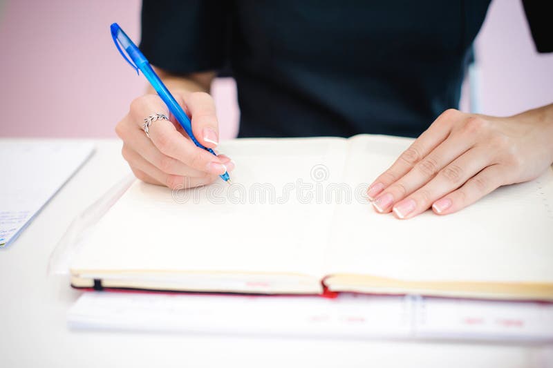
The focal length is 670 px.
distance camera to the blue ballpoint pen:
457 mm.
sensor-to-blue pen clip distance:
461 mm.
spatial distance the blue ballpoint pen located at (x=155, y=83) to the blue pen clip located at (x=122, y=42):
38 mm.
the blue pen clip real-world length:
40 mm.
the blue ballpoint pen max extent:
135 mm.
